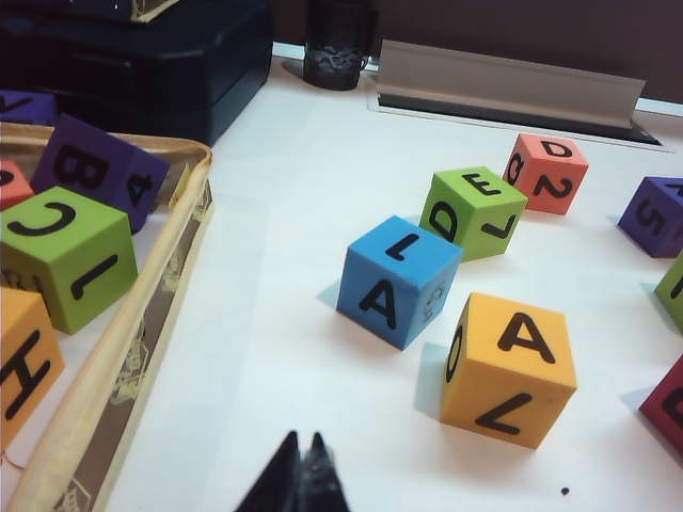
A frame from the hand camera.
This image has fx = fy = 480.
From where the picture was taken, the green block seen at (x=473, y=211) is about 333 mm away.
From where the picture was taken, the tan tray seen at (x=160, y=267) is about 243 mm away.
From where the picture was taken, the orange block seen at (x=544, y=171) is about 420 mm away.
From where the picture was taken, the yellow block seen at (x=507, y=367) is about 218 mm away.
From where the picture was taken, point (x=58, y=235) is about 242 mm away.
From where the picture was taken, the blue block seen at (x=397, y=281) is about 262 mm away.
